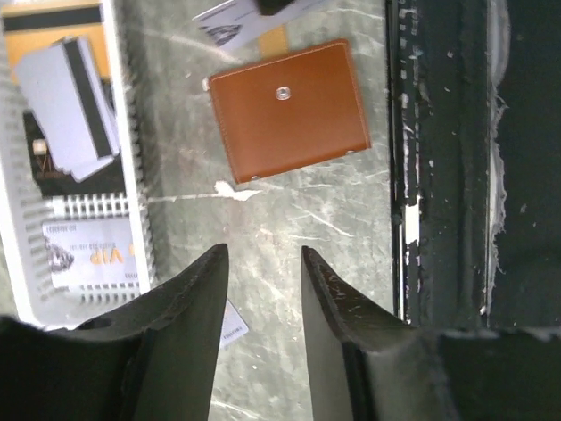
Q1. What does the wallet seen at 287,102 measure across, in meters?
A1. 0.103m.

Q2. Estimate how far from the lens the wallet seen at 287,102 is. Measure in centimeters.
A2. 27.7cm.

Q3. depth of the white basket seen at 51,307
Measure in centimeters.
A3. 30.8cm.

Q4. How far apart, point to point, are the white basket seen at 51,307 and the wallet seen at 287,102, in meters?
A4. 0.248m.

